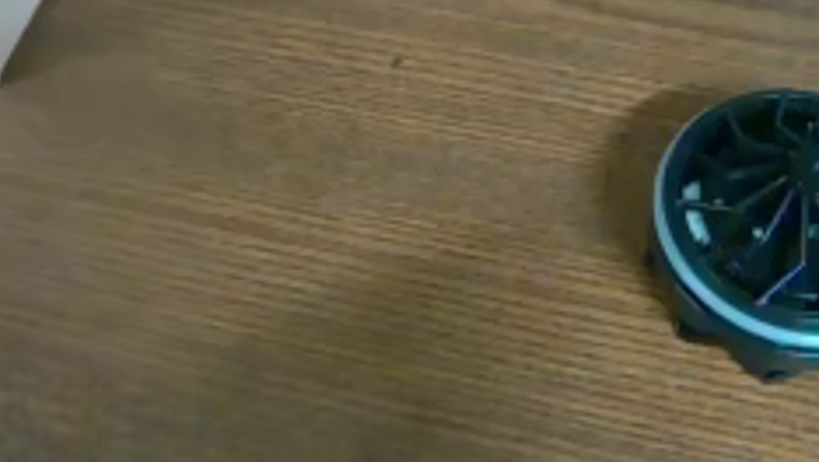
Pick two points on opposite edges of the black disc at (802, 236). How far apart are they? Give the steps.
Real span ≈ 5.2 cm
Opposite edges: (789, 91), (815, 366)
Span in pixels = √((815 − 789)² + (366 − 91)²) = 276 px
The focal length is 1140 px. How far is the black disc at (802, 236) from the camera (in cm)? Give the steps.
Depth = focal length × real span ÷ span in pixels = 1140 × 5.2 ÷ 276 = 21.5 cm
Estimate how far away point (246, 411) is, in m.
0.21
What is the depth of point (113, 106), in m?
0.25
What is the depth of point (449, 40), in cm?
25.5
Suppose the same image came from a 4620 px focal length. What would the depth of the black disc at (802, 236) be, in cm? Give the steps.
Depth = focal length × real span ÷ span in pixels = 4620 × 5.2 ÷ 276 = 87.0 cm
